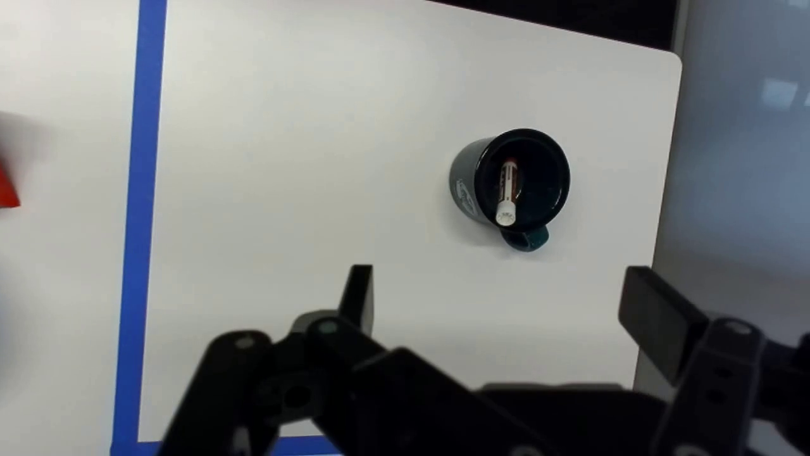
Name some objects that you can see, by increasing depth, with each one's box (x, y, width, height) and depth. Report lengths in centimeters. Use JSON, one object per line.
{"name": "red object", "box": [0, 167, 20, 40], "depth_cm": 42.7}
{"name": "white marker", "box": [495, 158, 23, 68], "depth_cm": 44.4}
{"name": "dark teal mug", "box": [449, 129, 122, 122], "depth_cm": 48.9}

